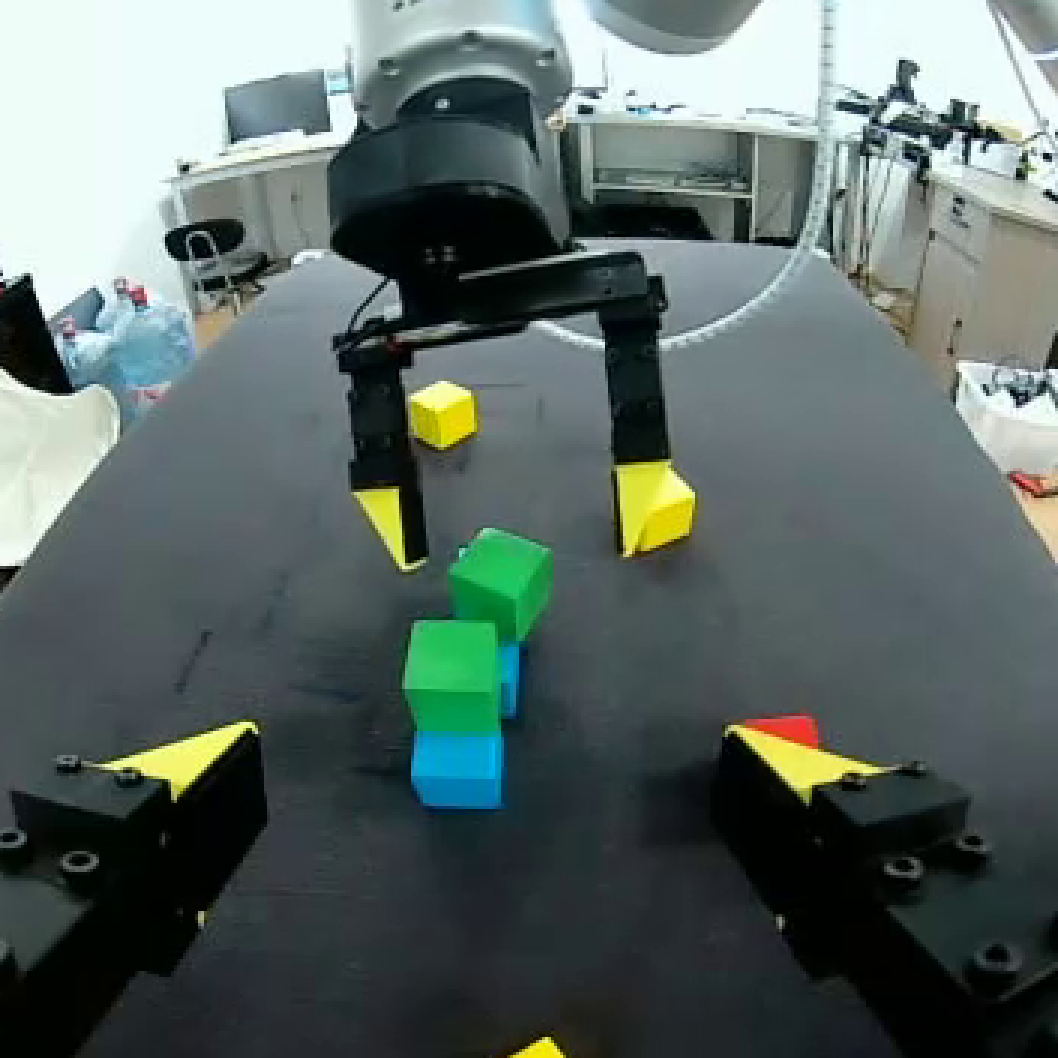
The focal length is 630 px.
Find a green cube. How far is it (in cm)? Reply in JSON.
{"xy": [454, 654], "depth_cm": 21.6}
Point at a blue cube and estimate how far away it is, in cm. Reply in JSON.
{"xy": [454, 768], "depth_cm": 21.0}
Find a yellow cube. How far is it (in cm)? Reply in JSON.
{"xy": [442, 409], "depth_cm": 39.4}
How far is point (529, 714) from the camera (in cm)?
26.0
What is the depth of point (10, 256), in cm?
162.3
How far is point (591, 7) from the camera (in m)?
0.22
